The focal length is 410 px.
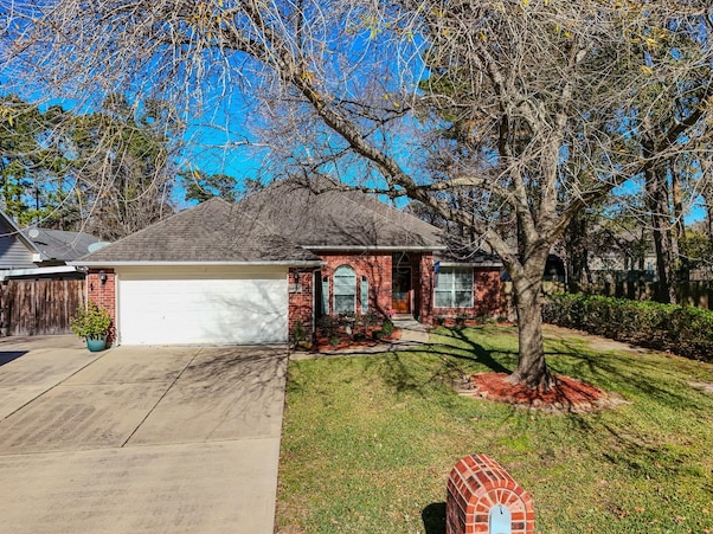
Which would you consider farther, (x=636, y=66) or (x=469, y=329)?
(x=469, y=329)

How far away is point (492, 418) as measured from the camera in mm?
5826

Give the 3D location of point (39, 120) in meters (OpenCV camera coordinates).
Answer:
(-2.72, -1.26, 3.53)

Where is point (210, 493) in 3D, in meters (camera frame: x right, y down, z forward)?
(-1.43, 2.22, 4.00)

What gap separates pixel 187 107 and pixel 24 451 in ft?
15.0

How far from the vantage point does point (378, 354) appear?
10.0m

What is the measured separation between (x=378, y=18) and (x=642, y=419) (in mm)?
6256

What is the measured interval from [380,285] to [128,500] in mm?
11169

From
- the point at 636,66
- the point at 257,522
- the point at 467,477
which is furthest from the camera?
the point at 636,66

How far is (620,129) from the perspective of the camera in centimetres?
583

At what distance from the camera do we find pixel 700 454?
4759 mm

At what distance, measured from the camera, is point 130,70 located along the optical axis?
387 centimetres

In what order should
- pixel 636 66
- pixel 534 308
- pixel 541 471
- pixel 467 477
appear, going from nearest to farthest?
pixel 467 477
pixel 541 471
pixel 636 66
pixel 534 308

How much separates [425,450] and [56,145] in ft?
15.9

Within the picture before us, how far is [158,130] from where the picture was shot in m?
4.08

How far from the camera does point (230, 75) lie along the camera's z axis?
160 inches

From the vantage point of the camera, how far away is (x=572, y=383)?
7.31m

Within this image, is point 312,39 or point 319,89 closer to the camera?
point 312,39

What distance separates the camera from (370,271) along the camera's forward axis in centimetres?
1444

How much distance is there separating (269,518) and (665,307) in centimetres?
1186

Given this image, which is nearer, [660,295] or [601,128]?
[601,128]

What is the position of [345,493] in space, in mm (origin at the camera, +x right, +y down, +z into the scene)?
(-109, 2203, 3974)

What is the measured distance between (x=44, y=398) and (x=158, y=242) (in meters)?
5.36
